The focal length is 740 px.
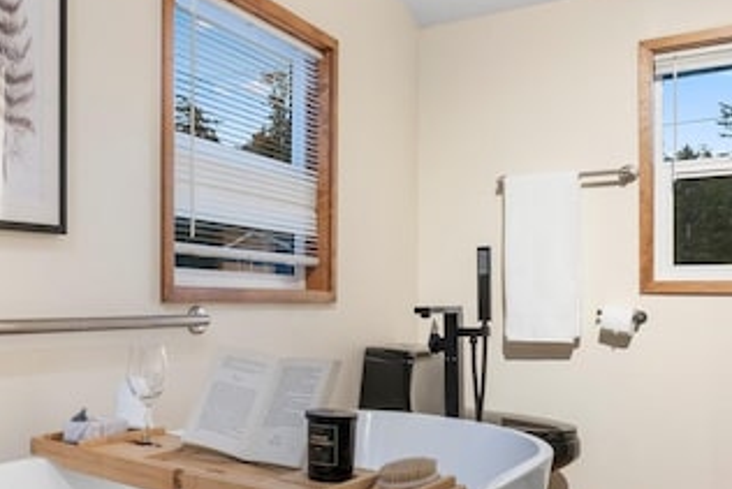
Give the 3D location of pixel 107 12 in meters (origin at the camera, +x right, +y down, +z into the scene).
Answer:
(-0.66, -0.59, 1.85)

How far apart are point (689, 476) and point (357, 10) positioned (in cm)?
224

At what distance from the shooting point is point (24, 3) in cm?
158

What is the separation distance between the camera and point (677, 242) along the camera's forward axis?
129 inches

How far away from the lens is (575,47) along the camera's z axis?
342 centimetres

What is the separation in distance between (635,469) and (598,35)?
1.77 metres

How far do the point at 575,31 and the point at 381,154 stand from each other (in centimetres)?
94

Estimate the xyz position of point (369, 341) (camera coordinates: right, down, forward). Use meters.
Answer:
(0.00, 0.41, 3.14)

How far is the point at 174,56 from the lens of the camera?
2.16 metres

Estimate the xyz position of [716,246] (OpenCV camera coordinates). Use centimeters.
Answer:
(132, 3, 322)

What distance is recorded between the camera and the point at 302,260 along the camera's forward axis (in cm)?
275

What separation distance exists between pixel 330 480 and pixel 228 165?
1.40 m

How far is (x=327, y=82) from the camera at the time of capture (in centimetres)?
291

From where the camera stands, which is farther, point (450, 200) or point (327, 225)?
point (450, 200)

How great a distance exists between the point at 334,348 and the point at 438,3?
5.44 ft

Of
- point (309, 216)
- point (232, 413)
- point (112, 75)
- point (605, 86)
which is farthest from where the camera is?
point (605, 86)

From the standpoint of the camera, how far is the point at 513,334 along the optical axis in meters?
3.30

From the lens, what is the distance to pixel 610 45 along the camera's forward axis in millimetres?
3360

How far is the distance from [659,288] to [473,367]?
0.77 meters

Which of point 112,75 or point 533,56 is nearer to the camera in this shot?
point 112,75

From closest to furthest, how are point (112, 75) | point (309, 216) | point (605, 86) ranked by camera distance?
point (112, 75) < point (309, 216) < point (605, 86)

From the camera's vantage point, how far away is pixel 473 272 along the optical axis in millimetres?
3503

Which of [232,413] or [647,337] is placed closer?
[232,413]
